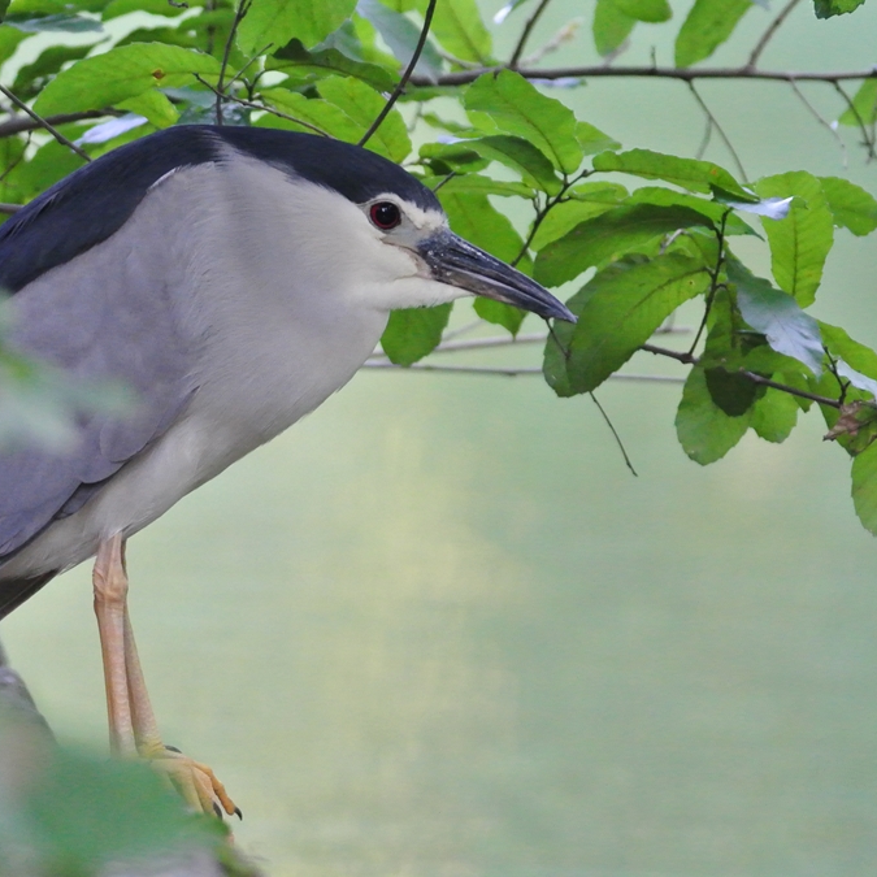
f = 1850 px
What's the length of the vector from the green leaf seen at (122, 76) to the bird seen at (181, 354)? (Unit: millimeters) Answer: ~132 millimeters.
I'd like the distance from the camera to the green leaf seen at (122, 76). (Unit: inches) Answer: ~33.5 inches.
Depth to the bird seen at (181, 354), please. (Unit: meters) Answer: ~0.839 meters.
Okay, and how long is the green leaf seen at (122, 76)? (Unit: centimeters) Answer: ~8.4 centimeters.
